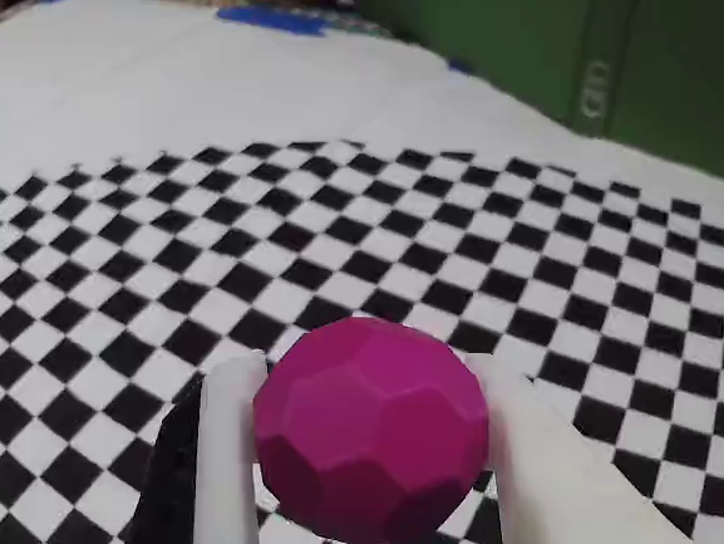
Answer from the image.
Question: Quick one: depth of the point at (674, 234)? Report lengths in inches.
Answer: Roughly 14.0 inches.

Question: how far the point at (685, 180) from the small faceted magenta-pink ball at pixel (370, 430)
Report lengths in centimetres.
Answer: Roughly 38.4 centimetres.

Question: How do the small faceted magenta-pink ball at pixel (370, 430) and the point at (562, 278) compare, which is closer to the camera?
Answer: The small faceted magenta-pink ball at pixel (370, 430).

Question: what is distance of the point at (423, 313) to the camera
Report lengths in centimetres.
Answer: Roughly 29.6 centimetres.

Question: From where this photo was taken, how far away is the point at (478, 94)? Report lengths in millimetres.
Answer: Roughly 472 millimetres.

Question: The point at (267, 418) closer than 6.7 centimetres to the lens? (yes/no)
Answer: No.

